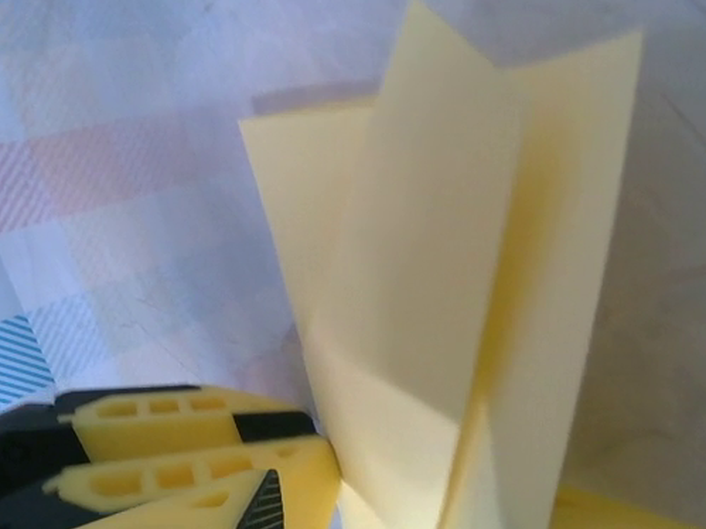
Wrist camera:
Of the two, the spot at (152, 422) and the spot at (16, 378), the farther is the spot at (16, 378).
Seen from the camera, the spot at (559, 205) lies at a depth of 7.1 cm.
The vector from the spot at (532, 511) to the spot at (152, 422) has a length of 10.7 cm.
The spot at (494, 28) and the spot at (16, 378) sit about 66.7 cm from each other.
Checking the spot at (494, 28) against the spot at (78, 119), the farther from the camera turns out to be the spot at (78, 119).
